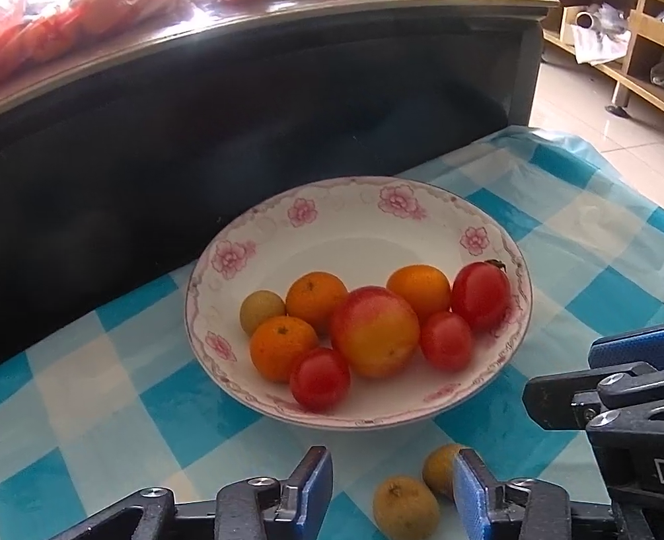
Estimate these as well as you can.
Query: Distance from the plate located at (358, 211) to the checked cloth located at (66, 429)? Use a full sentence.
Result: The checked cloth located at (66, 429) and the plate located at (358, 211) sit about 22.0 cm from each other.
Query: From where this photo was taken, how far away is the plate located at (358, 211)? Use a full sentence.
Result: As far as I can tell, the plate located at (358, 211) is 31.9 cm from the camera.
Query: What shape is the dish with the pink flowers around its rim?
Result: Oval
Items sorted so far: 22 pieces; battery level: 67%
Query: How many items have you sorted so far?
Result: 22 pieces
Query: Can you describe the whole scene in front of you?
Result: A white dish with pink flowers holds orange citrus fruits, red tomatoes, a larger red and yellow fruit and a small greenish-brown one. It rests on a blue and white checked cloth, with two more brownish round fruits lying just outside it near your gripper. Behind it is a dark panel, and wooden shelving stands on a tiled floor at the top right.
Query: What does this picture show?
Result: A flower-patterned dish of mixed fruit and tomatoes sits on a blue and white checked cloth, with dark gripper parts in the foreground.
